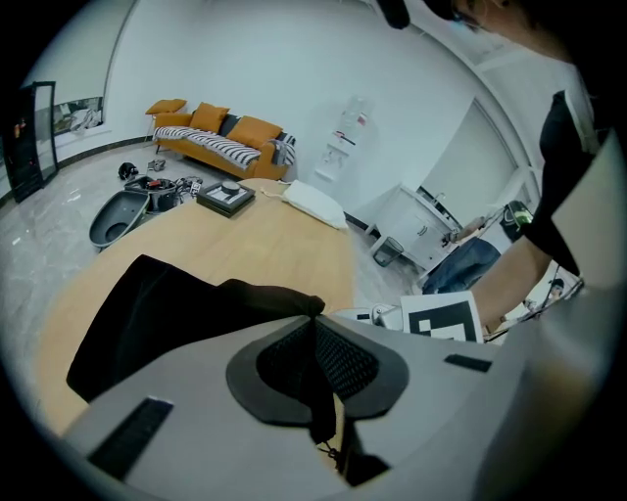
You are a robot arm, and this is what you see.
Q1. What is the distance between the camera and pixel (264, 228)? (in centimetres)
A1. The camera is 38.3 cm from pixel (264, 228).

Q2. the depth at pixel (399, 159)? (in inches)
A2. Pixel (399, 159) sits about 57.8 in away.

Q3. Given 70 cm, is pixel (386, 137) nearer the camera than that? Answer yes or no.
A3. No

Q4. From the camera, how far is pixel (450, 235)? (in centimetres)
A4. 134.2 cm or so.

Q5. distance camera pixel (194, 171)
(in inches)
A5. It's about 48.0 in away.

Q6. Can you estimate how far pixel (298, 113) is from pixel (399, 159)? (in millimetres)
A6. Roughly 1289 mm.

